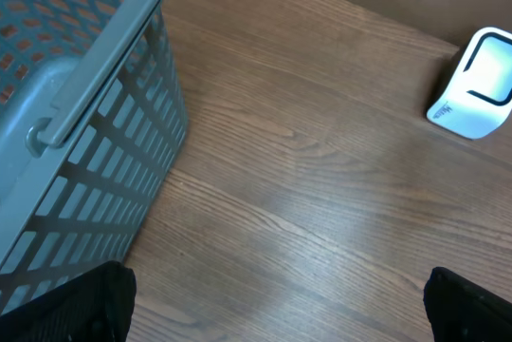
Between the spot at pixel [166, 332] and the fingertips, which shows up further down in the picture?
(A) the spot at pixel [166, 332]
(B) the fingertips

A

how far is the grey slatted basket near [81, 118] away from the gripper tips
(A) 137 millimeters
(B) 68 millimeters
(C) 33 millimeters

A

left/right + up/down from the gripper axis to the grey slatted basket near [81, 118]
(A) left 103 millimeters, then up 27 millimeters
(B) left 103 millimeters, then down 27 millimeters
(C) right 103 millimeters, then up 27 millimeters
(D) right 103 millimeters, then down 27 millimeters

A

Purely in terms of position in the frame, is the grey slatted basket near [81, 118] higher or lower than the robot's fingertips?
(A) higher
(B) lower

A

